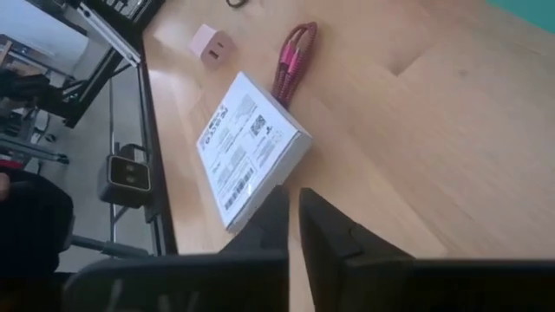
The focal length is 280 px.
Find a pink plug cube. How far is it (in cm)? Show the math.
Location: (211, 46)
Endpoints: (201, 60), (221, 31)
Apparent size = sqrt((221 - 201)^2 + (60 - 31)^2) = 35 px
Real size: about 4.0 cm
Depth = focal length * real size / apparent size = 280 * 4.0 / 35 = 32.0 cm
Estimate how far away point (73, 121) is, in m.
0.671
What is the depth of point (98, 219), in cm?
220.3
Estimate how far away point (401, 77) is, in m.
0.180
